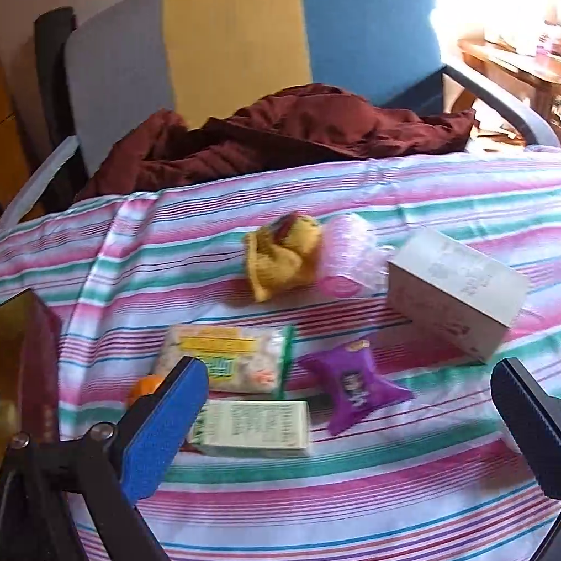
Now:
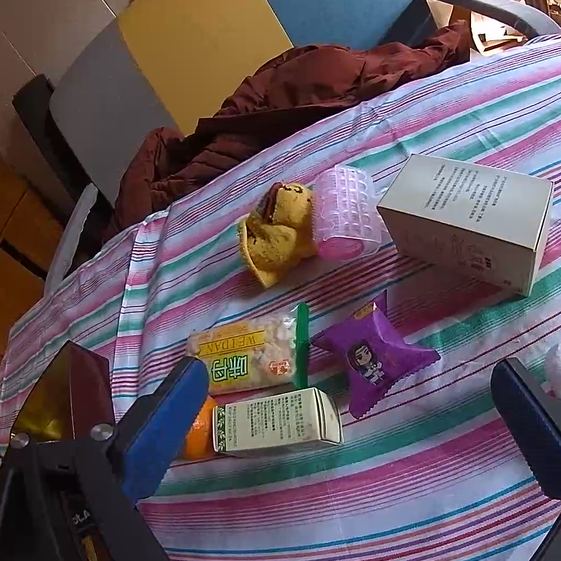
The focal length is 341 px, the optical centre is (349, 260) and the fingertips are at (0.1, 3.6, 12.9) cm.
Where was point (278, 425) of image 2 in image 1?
[263, 428]
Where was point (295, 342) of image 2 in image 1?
[282, 358]
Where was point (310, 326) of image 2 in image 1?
[294, 347]
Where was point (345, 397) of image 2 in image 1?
[324, 416]
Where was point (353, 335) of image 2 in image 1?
[344, 363]
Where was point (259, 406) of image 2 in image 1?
[245, 408]
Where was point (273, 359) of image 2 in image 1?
[259, 369]
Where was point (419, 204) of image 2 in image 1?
[424, 269]
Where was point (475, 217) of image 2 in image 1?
[467, 292]
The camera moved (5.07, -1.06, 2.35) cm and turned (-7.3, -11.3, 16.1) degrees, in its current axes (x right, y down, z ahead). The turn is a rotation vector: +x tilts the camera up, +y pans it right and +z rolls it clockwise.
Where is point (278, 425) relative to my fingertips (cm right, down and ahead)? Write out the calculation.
Same point in image 1: (263, 428)
Lens distortion: large, but it has little effect on this depth
Corrected for the turn = (263, 428) rotated by (7.3, 11.3, -16.1) degrees = (374, 382)
Parallax in x = 374 - 278 = 96 px
Pixels from centre = 374 - 349 = 25 px
Depth = (focal length * move right - pixels from centre * move ahead) / parallax = (341 * 5.07 - 25 * 2.35) / 96 = (1728.87 - 58.75) / 96 = 1670.12 / 96 = 17.4 cm
Right of the camera ≈ -4.0 cm
Down from the camera ≈ 9.3 cm
From the fingertips = (right, down, depth) - fingertips = (-4.0, 9.3, 17.4) - (0.1, 3.6, 12.9) = (-4.1, 5.7, 4.5) cm
Between the fingers? no
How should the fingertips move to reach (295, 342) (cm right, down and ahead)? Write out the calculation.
Same point in image 1: (282, 358)
Lens distortion: small
Corrected for the turn = (282, 358) rotated by (7.3, 11.3, -16.1) degrees = (373, 317)
Parallax in x = 373 - 295 = 78 px
Pixels from centre = 373 - 349 = 24 px
Depth = (focal length * move right - pixels from centre * move ahead) / parallax = (341 * 5.07 - 24 * 2.35) / 78 = (1728.87 - 56.4) / 78 = 1672.47 / 78 = 21.4 cm
Right of the camera ≈ -3.4 cm
Down from the camera ≈ 5.3 cm
From the fingertips = (right, down, depth) - fingertips = (-3.4, 5.3, 21.4) - (0.1, 3.6, 12.9) = (-3.5, 1.7, 8.5) cm
Between the fingers? no
